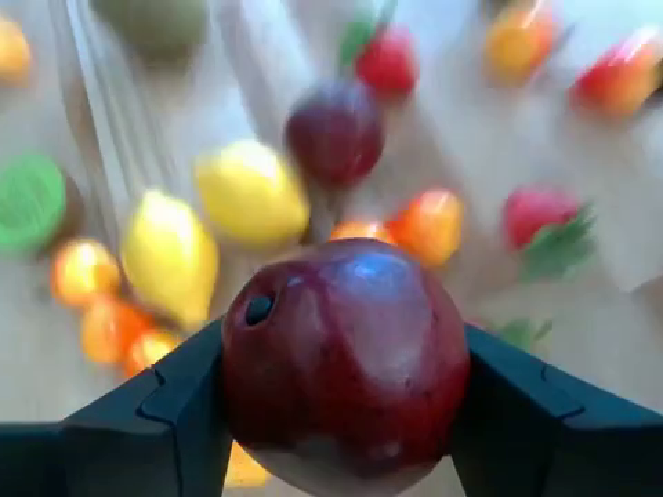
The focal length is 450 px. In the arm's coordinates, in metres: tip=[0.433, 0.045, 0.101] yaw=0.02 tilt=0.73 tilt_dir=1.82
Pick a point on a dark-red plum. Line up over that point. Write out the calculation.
Dark-red plum: at (344, 361)
Going straight down, the gripper lands at: (340, 325)
Offset right in the picture ≈ 0.004 m
Offset up in the picture ≈ -0.012 m
Picture right, in the arm's axes = (cos(yaw), sin(yaw)) = (cos(0.02), sin(0.02)) = (1.000, 0.020)
Picture up, in the arm's axes = (-sin(yaw), cos(yaw)) = (-0.020, 1.000)
Move = offset right * picture right + offset up * picture up = 0.004 * (1.000, 0.020) + (-0.012) * (-0.020, 1.000) = (0.004, -0.012) m
Goal = tip + move = (0.433, 0.045) + (0.004, -0.012) = (0.437, 0.033) m
Distance to move = sqrt(0.004^2 + (-0.012)^2) = 0.013 m
Already lined up (within 0.02 m)? 0.013 < 0.02, so yes
